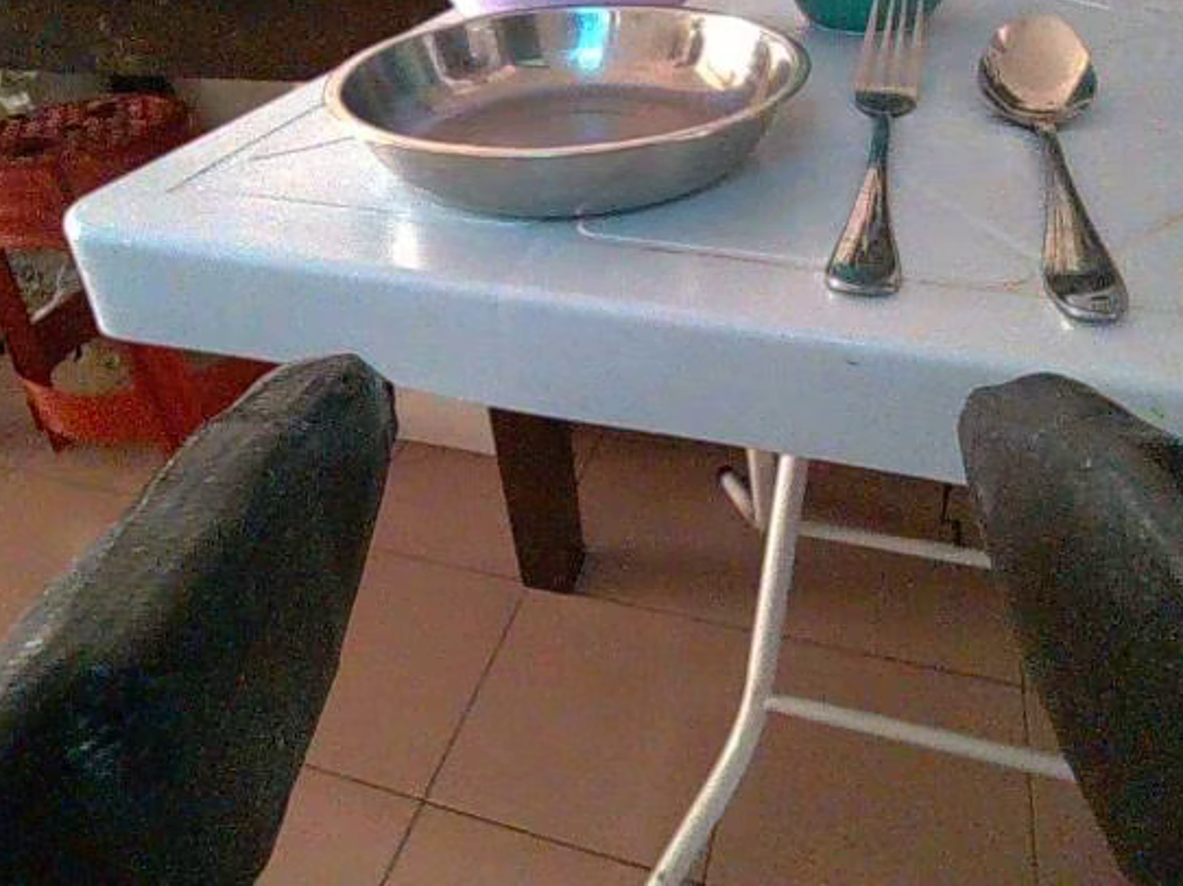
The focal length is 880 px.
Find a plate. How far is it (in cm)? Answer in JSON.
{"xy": [570, 101], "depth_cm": 34.0}
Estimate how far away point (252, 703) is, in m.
0.068
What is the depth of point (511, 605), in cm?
103.8
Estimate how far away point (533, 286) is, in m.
0.232
